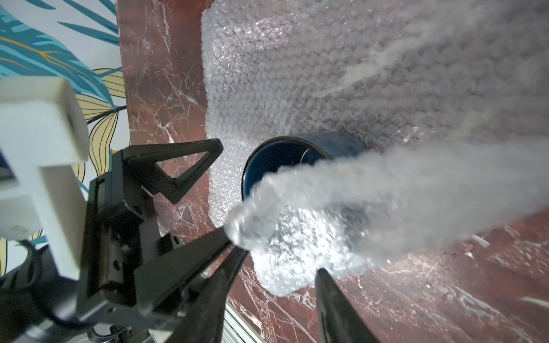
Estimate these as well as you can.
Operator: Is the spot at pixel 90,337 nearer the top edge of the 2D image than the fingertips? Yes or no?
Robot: No.
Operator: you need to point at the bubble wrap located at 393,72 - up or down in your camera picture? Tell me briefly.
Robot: Up, as the camera sees it.
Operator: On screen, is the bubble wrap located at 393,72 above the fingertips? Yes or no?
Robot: Yes.
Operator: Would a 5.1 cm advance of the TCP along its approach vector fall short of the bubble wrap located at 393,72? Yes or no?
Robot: Yes.
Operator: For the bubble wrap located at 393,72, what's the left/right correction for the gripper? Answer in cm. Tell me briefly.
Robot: Roughly 9.5 cm right for the bubble wrap located at 393,72.
